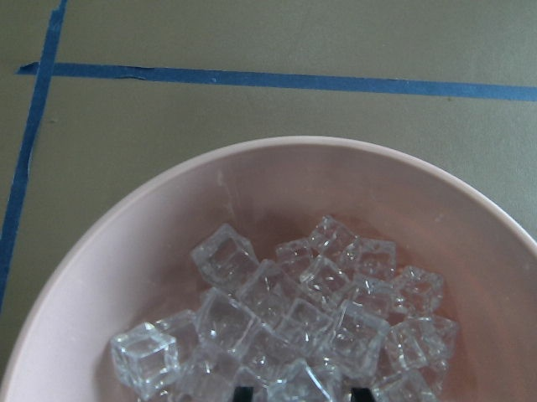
the ice seen at (224, 259) range from camera: 18.7 cm
the ice seen at (224, 259) physical width: 2.8 cm
